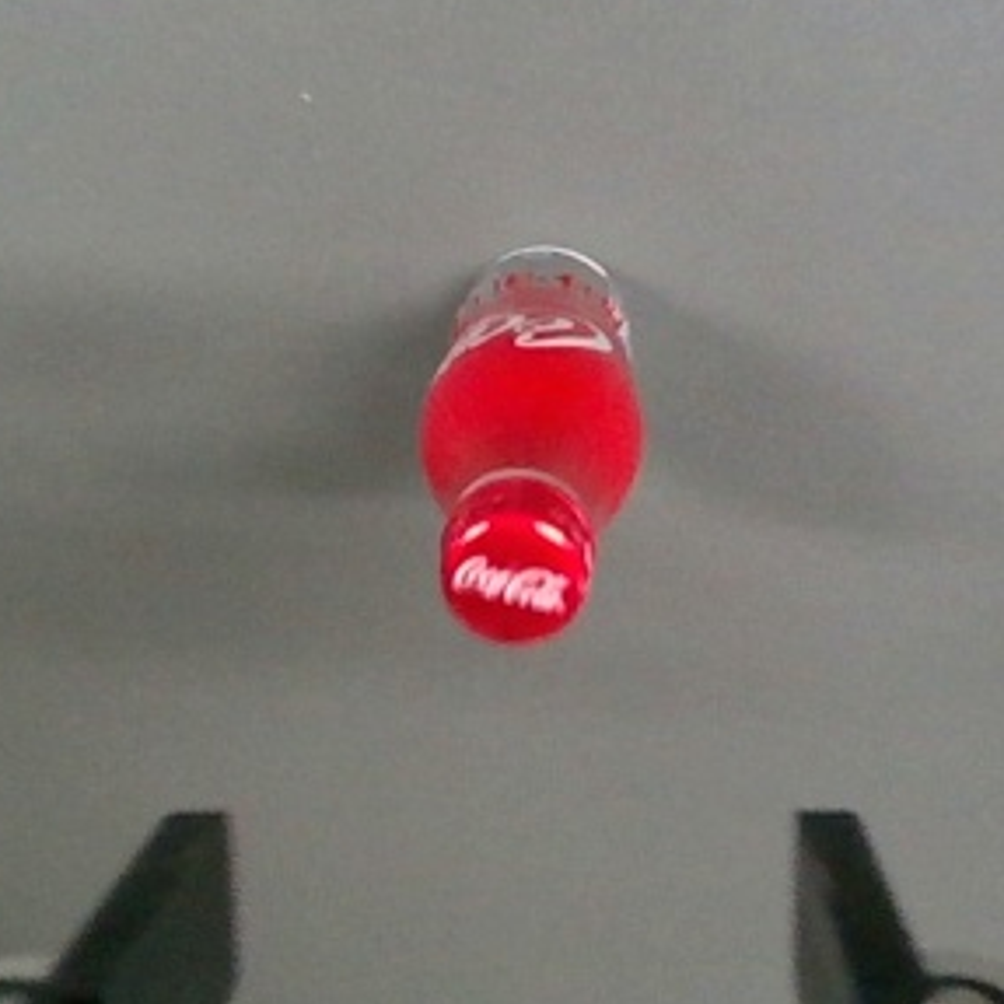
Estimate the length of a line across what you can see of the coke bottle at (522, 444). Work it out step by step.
Actual size ≈ 4.8 cm
Opposite edges: (426, 459), (641, 427)
Size in the image = √((641 - 426)² + (459 - 427)²) = 217 px
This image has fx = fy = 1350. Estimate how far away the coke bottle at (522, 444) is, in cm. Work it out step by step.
Distance = focal length · actual size / size in the image = 1350 · 4.8 / 217 = 29.9 cm
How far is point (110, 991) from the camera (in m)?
0.112
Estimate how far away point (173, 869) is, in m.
0.131
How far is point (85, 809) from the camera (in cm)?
46.2
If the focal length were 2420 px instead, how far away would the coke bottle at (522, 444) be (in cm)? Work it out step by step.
Distance = focal length · actual size / size in the image = 2420 · 4.8 / 217 = 53.5 cm
